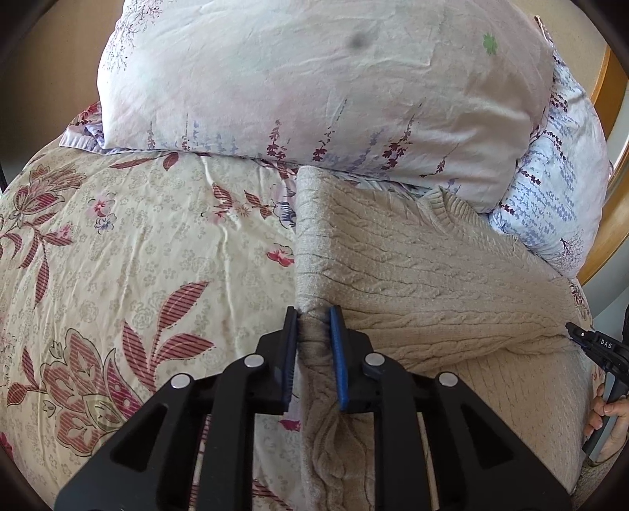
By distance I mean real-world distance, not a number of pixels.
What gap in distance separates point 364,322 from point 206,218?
0.383 ft

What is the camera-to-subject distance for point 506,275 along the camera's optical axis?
0.660 ft

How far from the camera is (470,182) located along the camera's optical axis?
0.223 meters

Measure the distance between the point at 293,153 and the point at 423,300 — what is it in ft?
0.502

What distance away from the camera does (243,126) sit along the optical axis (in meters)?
0.160

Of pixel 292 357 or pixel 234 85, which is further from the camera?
pixel 234 85

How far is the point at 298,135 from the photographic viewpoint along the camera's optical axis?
0.170 metres

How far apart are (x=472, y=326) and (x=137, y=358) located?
0.201 metres

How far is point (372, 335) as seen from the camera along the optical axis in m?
0.118

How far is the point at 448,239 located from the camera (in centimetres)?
20.5

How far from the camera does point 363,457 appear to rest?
7.7cm

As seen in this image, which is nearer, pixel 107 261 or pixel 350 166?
pixel 107 261

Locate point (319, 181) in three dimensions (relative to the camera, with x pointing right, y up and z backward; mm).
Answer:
(4, 51, -160)

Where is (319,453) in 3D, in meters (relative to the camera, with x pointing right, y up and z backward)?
(0.003, -0.081, -0.075)

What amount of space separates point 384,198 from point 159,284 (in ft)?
0.606

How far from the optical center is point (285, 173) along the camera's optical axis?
199 mm

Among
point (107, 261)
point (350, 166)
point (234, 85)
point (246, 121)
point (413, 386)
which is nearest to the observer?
point (413, 386)

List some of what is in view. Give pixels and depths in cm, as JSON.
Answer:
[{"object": "bedspread", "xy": [138, 244], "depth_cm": 12.4}, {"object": "beige sweater", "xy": [413, 256], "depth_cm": 16.2}]
